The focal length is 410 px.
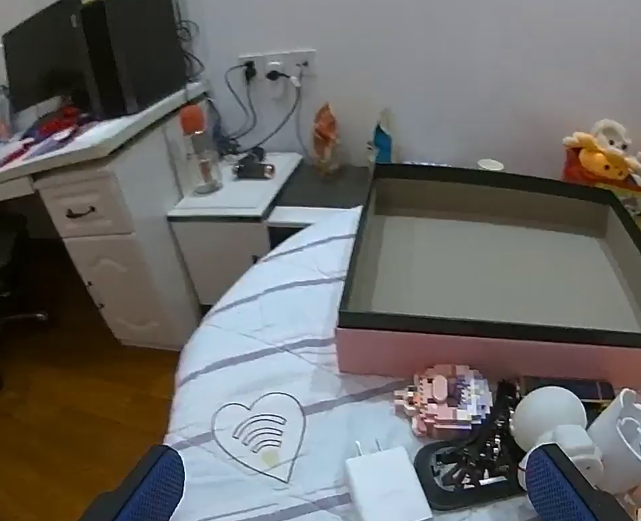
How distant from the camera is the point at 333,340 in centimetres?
31.9

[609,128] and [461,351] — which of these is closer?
[461,351]

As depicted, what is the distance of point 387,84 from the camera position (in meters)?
1.16

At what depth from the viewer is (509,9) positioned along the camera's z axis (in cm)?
92.2

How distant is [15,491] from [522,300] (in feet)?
4.74

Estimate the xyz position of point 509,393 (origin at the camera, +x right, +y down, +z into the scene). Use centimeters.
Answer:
(13.0, 8.8, 25.1)

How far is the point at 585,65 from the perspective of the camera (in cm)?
93.9

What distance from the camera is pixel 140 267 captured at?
108.0cm

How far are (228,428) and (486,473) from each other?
17.1 cm

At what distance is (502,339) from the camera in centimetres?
24.8

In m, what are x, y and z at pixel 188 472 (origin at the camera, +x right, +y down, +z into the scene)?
(-0.090, 0.136, 0.236)

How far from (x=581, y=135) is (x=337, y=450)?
1025 mm

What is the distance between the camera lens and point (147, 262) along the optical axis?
3.516 ft

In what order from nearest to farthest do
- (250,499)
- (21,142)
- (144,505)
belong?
(144,505) < (250,499) < (21,142)

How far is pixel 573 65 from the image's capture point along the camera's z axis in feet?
3.13

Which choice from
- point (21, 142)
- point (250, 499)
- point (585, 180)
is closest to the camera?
point (250, 499)

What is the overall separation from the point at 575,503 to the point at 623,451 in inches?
6.14

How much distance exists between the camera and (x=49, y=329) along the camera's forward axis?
4.849 feet

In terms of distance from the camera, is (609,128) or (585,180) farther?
(585,180)

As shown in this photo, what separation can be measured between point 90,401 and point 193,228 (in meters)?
0.68

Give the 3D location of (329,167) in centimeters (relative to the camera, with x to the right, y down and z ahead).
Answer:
(2.4, -28.7, 125.4)

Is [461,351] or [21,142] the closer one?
[461,351]

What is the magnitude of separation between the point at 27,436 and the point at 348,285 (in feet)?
4.59
